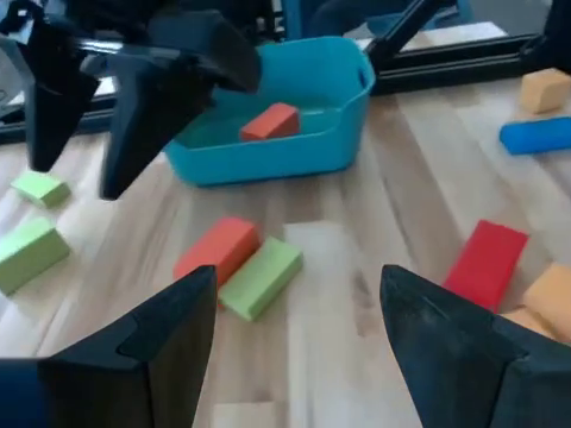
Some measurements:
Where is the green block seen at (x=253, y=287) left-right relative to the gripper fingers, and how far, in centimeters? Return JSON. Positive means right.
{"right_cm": -2.0}
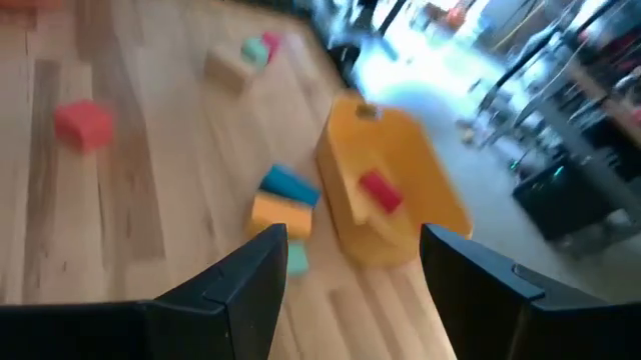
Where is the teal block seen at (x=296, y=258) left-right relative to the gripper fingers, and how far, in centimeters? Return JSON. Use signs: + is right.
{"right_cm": -3.9}
